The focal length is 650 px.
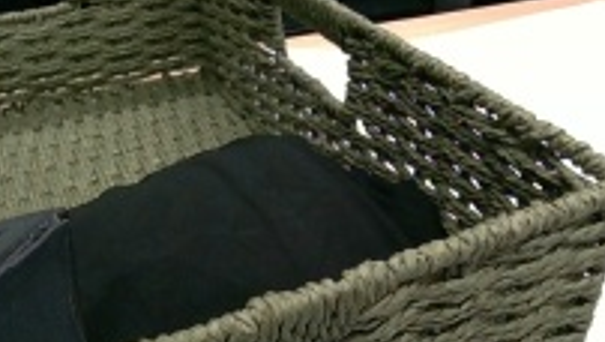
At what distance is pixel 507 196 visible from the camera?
20.8 cm

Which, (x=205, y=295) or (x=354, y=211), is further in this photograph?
(x=354, y=211)

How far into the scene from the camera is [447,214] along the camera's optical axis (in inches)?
9.57

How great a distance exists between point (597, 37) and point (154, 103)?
404 millimetres

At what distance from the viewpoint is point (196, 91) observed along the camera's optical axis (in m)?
0.474

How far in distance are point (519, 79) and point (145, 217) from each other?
0.381 m

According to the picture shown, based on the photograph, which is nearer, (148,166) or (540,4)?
(148,166)

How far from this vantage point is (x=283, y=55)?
0.361 metres

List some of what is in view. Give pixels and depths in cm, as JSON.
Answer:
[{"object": "black garment", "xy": [232, 232], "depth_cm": 22.3}]

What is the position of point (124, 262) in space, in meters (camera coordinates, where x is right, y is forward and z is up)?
(-0.054, 0.203, -0.028)

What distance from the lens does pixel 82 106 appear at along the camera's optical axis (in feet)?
1.502

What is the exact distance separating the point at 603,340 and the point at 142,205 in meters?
0.206

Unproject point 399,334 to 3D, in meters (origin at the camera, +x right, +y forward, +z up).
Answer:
(0.024, 0.156, -0.040)

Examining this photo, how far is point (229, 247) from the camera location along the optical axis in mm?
219

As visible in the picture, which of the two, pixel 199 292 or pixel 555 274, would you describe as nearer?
pixel 555 274

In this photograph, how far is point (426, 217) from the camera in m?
0.247

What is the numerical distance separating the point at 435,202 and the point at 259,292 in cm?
8.1

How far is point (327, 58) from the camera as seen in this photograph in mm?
527
